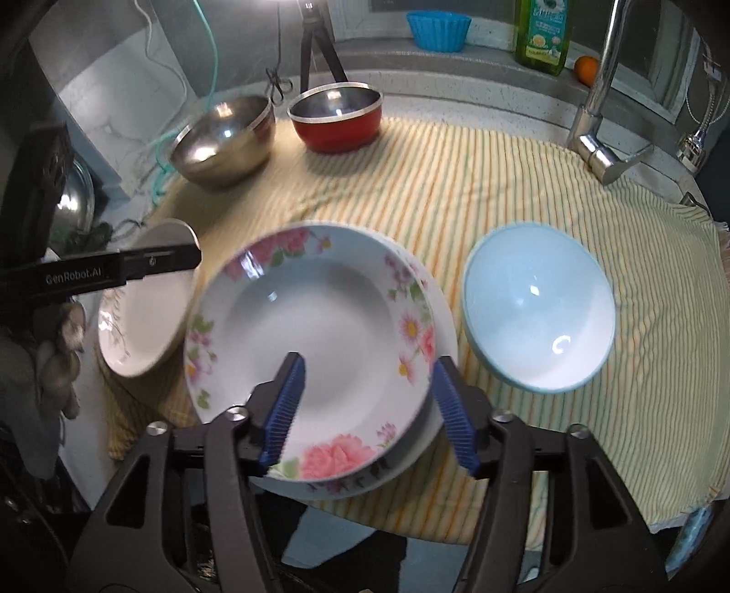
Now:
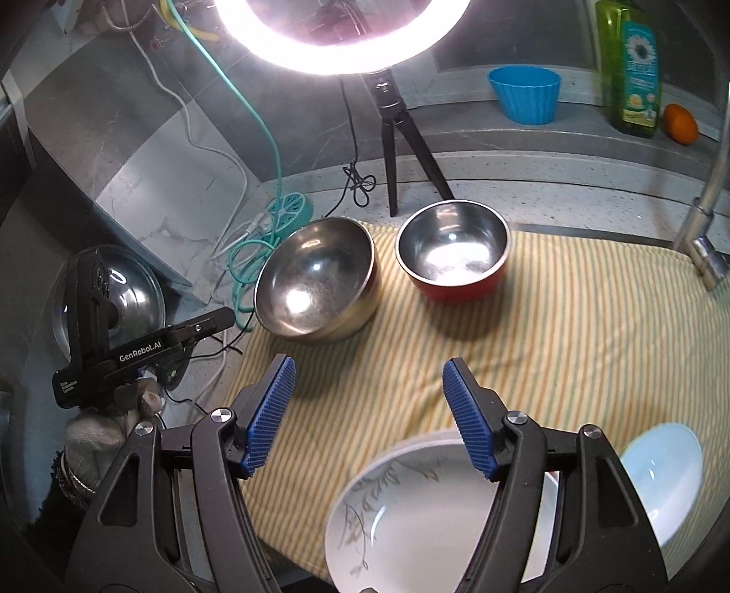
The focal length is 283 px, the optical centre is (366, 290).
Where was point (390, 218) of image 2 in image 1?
hidden
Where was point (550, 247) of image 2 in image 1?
[429, 127]
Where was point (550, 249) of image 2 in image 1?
[429, 128]
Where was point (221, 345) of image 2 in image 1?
[136, 223]
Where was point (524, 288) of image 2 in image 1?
[397, 147]
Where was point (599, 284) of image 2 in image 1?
[471, 151]
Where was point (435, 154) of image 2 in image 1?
[346, 68]
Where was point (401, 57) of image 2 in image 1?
out of view
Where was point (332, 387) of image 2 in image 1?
[217, 222]
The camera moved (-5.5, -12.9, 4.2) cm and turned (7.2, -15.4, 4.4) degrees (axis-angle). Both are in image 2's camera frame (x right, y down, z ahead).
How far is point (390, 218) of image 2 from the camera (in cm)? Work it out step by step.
Match in image 1: hidden, so can't triangulate
Depth by eye: about 42.4 cm
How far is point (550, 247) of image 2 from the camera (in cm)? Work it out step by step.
Match in image 1: (429, 127)
Lens distortion: too large to triangulate
Depth by eye: about 26.0 cm
